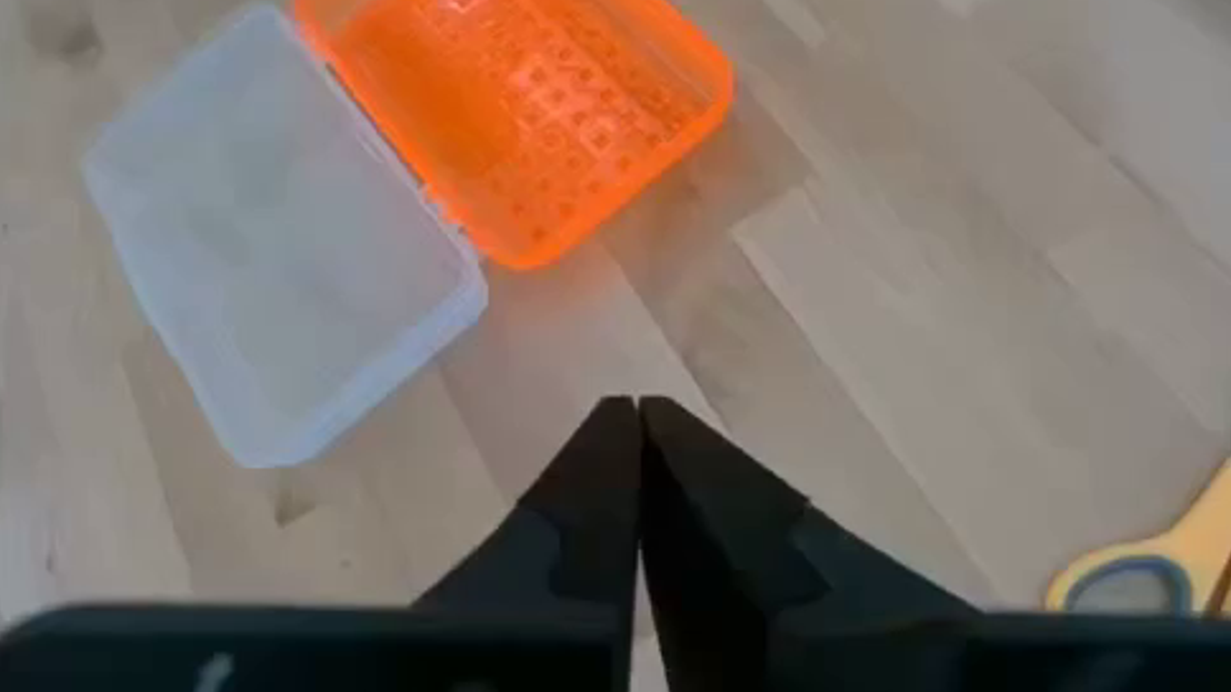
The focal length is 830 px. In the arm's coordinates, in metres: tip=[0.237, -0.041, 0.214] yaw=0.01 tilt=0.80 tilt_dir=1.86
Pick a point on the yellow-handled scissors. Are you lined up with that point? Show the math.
Yellow-handled scissors: at (1224, 563)
Going straight down, the gripper lands at: (745, 568)
Gap right in the image ≈ 0.155 m
Gap up in the image ≈ -0.003 m
Image right, in the arm's axes = (cos(yaw), sin(yaw)) = (cos(0.01), sin(0.01)) = (1.000, 0.010)
Image up, in the arm's axes = (-sin(yaw), cos(yaw)) = (-0.010, 1.000)
Move = gap right · image right + gap up · image up = 0.155 · (1.000, 0.010) + (-0.003) · (-0.010, 1.000) = (0.155, -0.001) m
New position = tip + move = (0.237, -0.041) + (0.155, -0.001) = (0.392, -0.042) m
Length of the move = √(0.155² + (-0.001)²) = 0.155 m
Lined up (within 0.02 m)? 0.155 ≥ 0.02, so no
